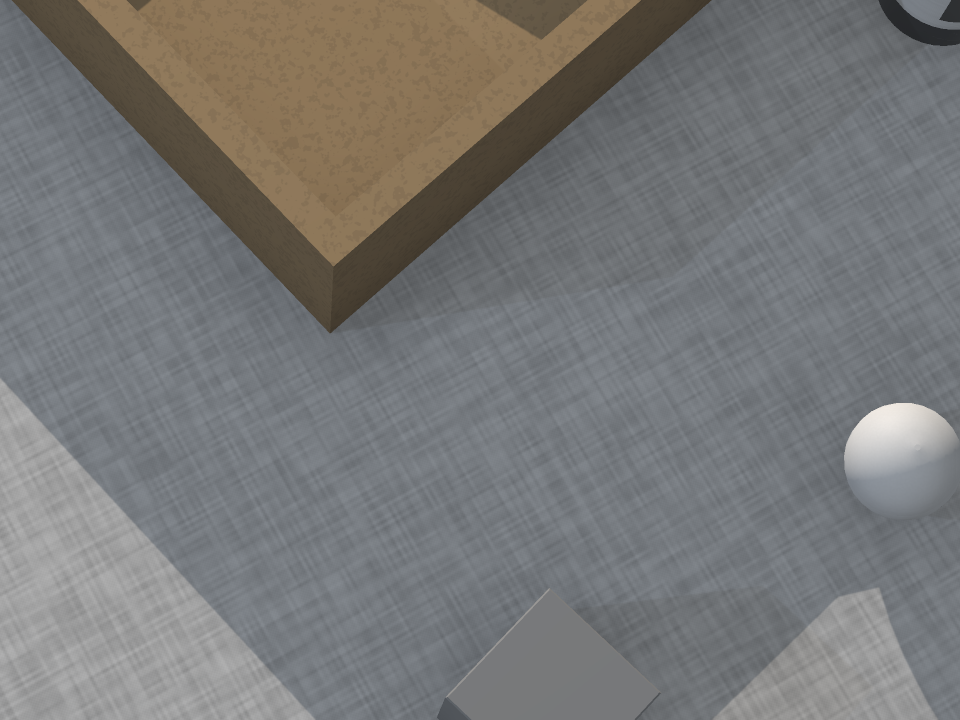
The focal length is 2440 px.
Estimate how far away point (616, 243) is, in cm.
86.3
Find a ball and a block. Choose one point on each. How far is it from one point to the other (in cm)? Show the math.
Ball: pixel (903, 461), depth ~ 80.8 cm
Block: pixel (550, 674), depth ~ 77.0 cm
Difference across the image ~ 13.5 cm
Depth difference = 80.8 - 77.0 = 3.8 cm
Total distance = sqrt(difference across the image**2 + depth difference**2) = sqrt(13.5**2 + 3.8**2) = 14.0 cm
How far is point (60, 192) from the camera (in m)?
0.853
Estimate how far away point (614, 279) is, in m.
0.859
